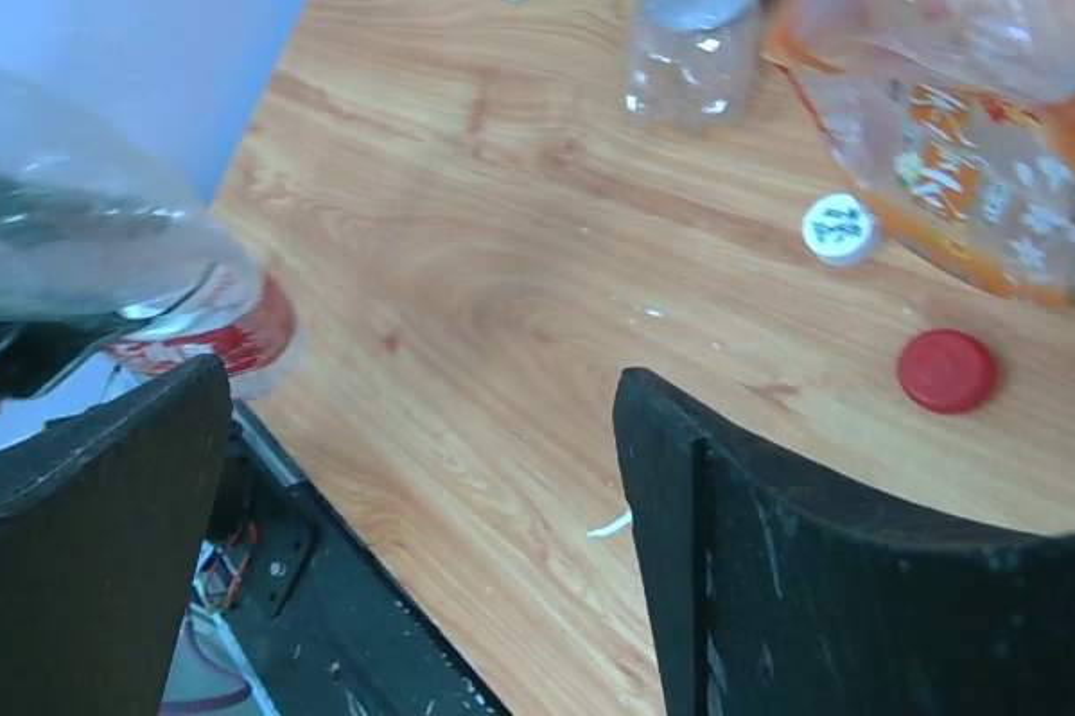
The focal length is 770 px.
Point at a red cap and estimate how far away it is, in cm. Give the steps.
Pixel: (946, 365)
Opposite edges: (946, 331), (946, 413)
Size in pixels = 413 - 331 = 82 px
Actual size ≈ 3.1 cm
Depth = focal length * actual size / size in pixels = 770 * 3.1 / 82 = 29.1 cm
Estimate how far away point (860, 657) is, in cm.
5.9
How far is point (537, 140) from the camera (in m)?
0.486
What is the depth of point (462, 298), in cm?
49.2
